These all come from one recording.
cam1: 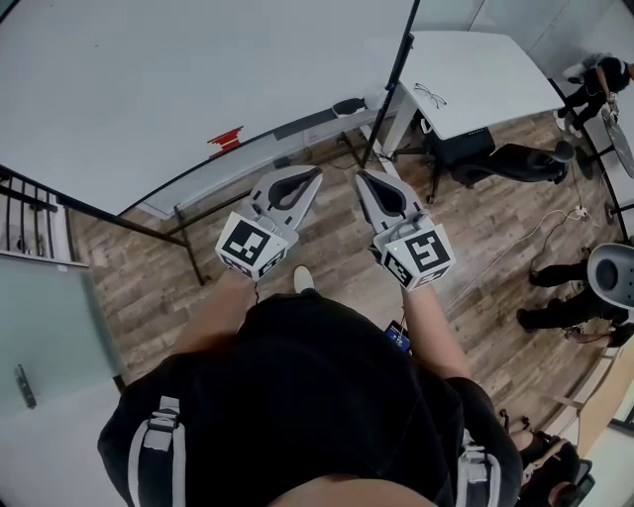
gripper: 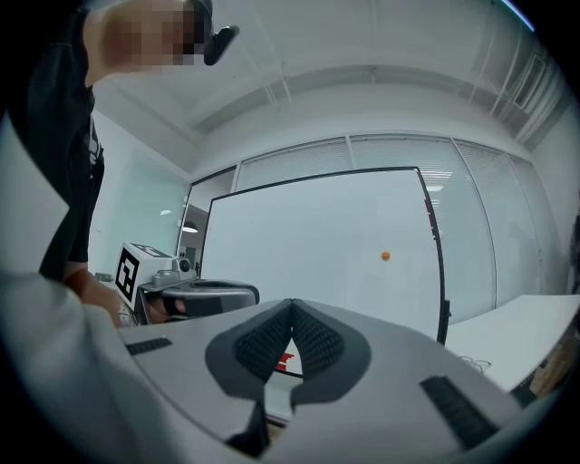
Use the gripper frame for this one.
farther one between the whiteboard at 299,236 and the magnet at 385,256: the whiteboard
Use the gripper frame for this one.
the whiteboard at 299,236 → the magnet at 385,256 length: 34.8 centimeters
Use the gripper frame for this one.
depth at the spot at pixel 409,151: 87.8 centimeters
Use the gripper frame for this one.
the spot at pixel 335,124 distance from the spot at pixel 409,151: 73.4 centimeters
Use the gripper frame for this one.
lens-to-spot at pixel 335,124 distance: 111.7 centimeters
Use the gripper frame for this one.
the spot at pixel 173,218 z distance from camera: 142.1 centimeters
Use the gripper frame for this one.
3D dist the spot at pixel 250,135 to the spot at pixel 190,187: 109.9 centimeters
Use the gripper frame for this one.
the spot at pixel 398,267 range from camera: 41.8 centimeters
